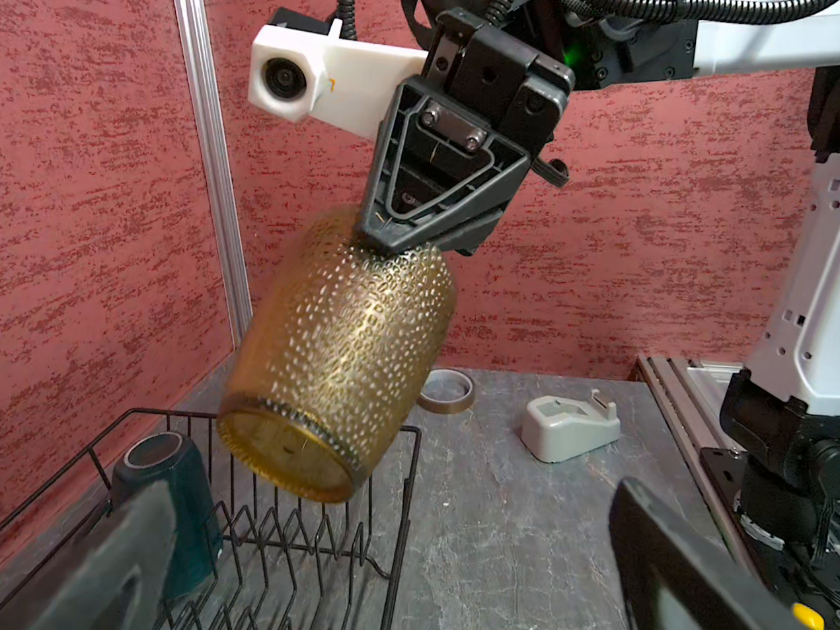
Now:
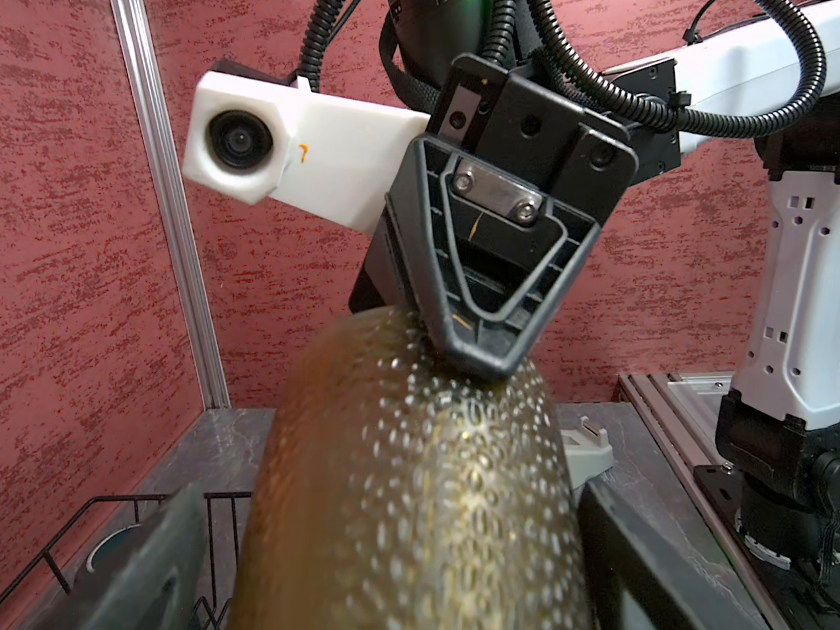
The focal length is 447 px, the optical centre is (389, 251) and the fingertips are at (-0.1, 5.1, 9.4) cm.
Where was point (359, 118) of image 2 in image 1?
[373, 58]
